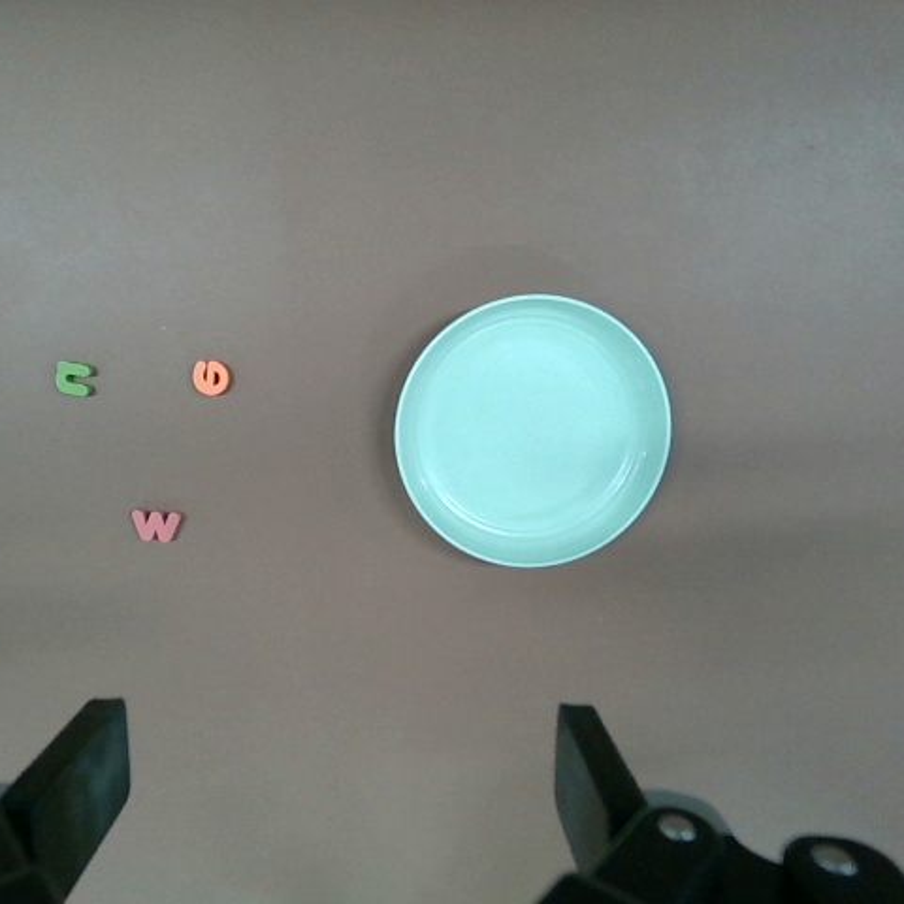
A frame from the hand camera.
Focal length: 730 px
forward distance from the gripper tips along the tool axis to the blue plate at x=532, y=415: 0.38 m
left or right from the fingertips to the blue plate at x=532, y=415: right
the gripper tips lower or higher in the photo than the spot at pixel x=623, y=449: lower
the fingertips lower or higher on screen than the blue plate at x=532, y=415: lower
